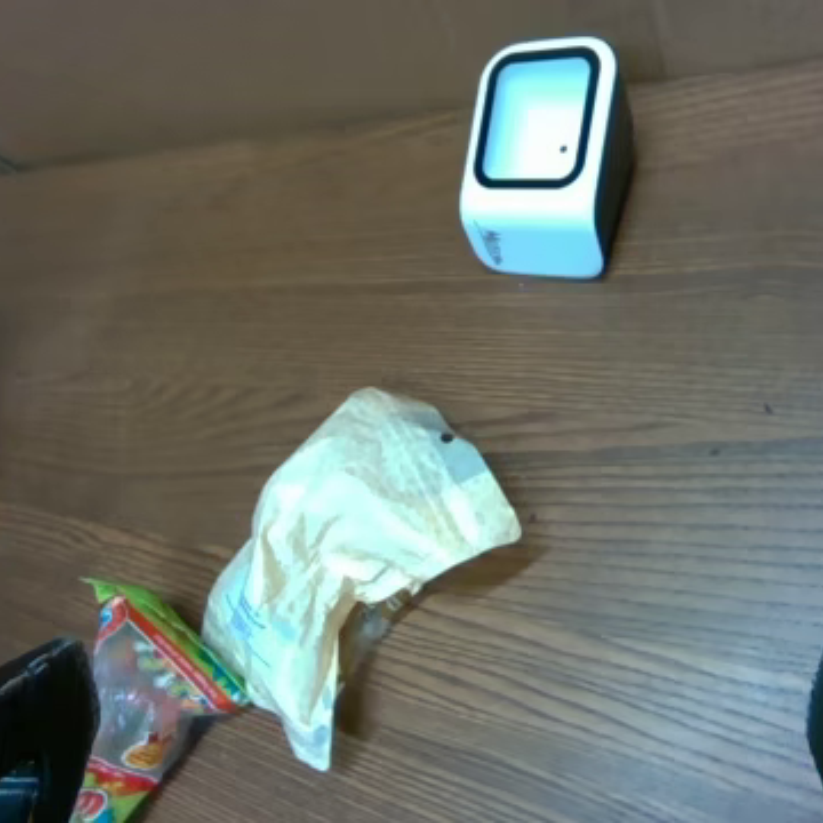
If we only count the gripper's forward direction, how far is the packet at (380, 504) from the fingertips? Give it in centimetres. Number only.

26.8

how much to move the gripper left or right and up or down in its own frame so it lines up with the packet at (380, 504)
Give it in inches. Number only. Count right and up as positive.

(-1.5, -5.5)

